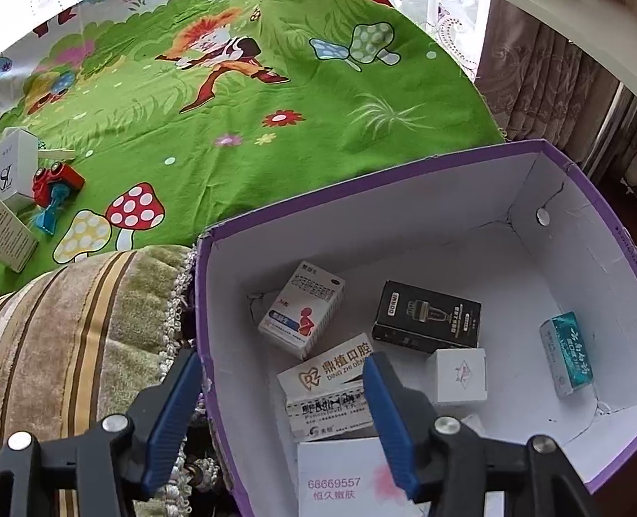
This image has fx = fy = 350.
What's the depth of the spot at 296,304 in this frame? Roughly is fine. I'd estimate 26 centimeters.
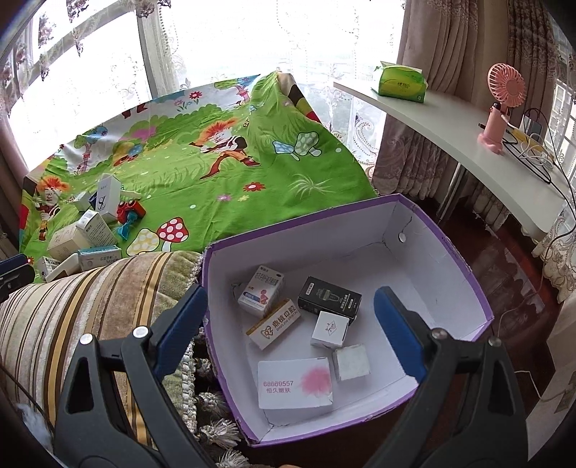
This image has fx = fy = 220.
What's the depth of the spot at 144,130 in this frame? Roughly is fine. I'd estimate 55 centimeters.
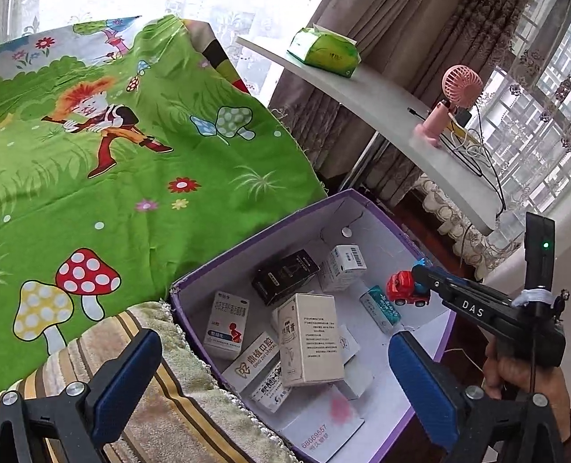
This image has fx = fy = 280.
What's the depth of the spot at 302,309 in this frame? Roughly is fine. I'd estimate 28 centimeters.
